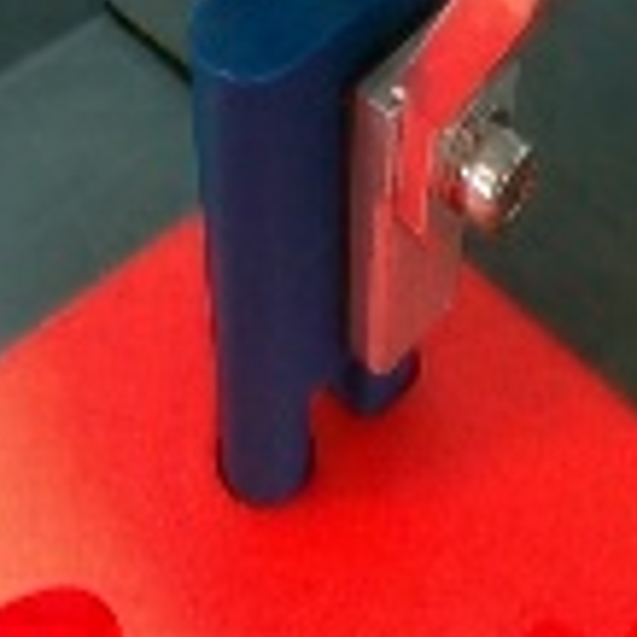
Question: Distance between the surface at (20, 423) and the surface at (295, 90) please
Measure in millimeters.
Answer: ~75 mm

Question: Give me the range from the camera to the surface at (49, 528). Measure in millimeters.
Answer: ~149 mm

Question: Please estimate how far the surface at (49, 528) lies from the surface at (149, 423). Measure in millimeters.
Answer: ~23 mm

